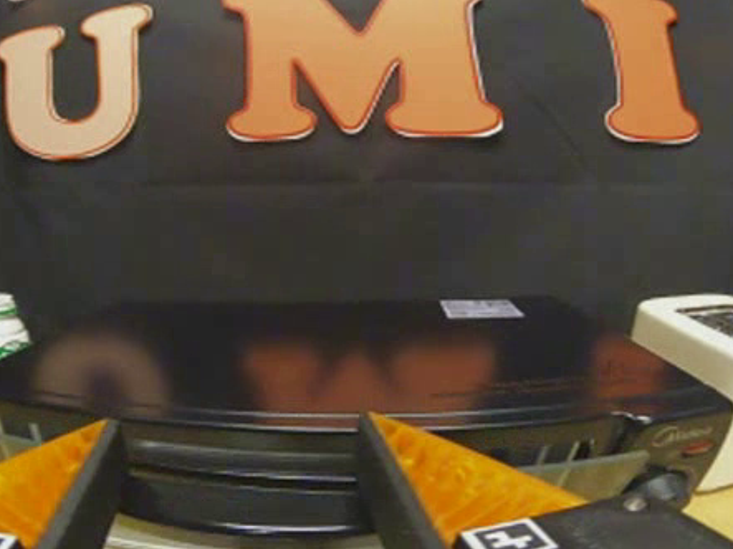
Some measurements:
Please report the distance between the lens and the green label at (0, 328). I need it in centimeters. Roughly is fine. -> I'd estimate 47 centimeters.
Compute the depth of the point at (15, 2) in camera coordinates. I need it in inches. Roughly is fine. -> That's 27 inches.
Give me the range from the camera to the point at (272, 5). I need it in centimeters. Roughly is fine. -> 70 centimeters.
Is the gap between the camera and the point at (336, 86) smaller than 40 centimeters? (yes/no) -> no
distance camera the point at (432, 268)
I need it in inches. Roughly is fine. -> 32 inches from the camera.
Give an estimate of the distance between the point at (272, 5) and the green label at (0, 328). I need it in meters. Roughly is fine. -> My estimate is 0.63 meters.
